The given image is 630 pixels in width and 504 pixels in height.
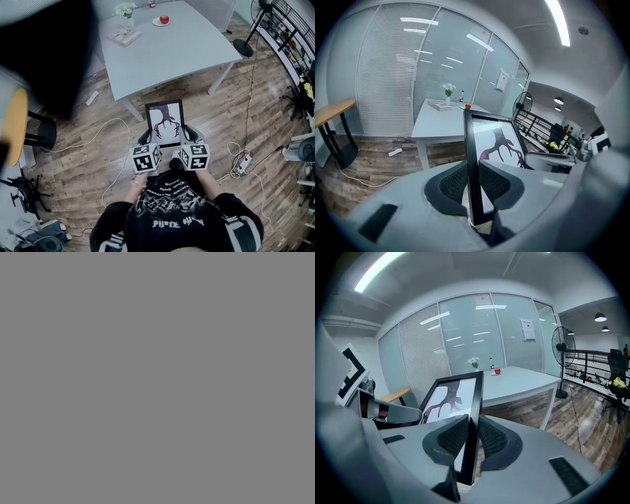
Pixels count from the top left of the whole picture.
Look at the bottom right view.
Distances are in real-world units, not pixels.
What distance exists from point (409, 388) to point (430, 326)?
56.65 inches

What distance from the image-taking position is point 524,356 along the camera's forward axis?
138.0cm

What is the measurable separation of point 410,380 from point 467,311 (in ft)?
6.394

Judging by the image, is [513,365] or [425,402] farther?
[513,365]

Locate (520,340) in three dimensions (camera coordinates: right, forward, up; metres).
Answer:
(0.964, 1.296, 0.785)

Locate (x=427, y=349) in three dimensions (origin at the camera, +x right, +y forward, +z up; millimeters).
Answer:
(-926, 1287, 579)

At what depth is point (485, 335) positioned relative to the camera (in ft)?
4.142

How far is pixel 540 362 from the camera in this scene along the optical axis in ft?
4.637

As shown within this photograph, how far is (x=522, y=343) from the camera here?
4.311 feet

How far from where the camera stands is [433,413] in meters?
0.135

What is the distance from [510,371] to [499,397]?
0.695 metres

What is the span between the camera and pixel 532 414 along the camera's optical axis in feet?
3.313

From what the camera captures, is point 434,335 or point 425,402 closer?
point 425,402

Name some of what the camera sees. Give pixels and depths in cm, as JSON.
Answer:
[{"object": "table", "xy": [527, 381], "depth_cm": 55.3}]

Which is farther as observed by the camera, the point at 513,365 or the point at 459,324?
the point at 513,365

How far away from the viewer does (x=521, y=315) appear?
3.769 ft

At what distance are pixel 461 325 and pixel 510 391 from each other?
1.381m

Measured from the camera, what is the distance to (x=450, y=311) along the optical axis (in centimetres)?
111.7
